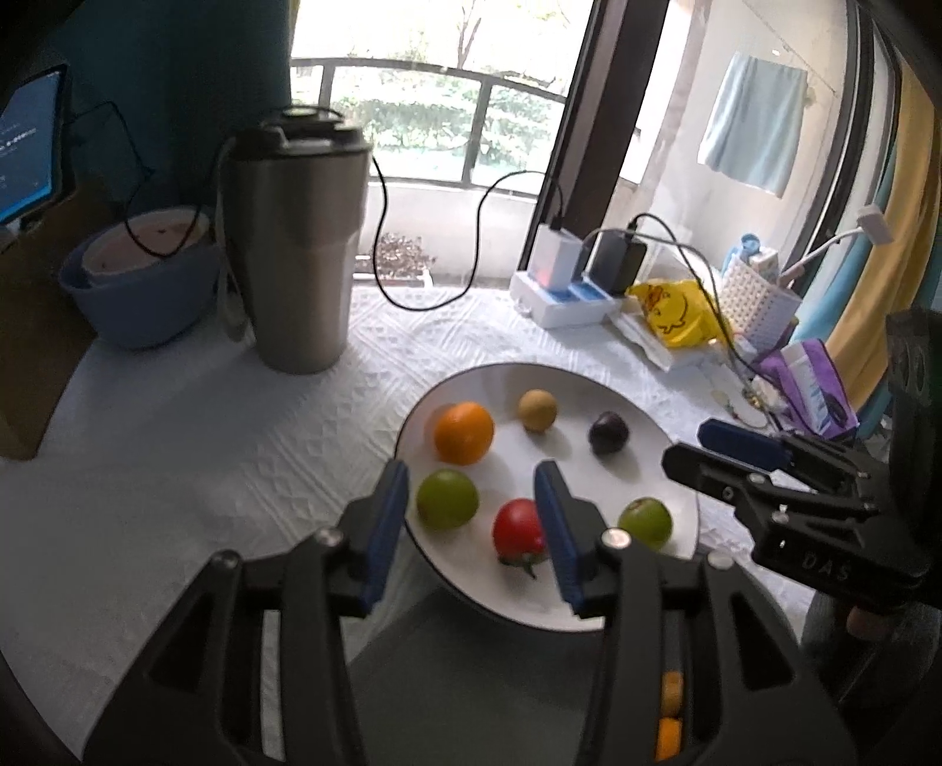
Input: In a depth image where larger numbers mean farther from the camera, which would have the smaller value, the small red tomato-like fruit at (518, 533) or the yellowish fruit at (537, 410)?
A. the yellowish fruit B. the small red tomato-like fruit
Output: B
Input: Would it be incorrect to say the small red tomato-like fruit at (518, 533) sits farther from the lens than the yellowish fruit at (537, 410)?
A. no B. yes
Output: B
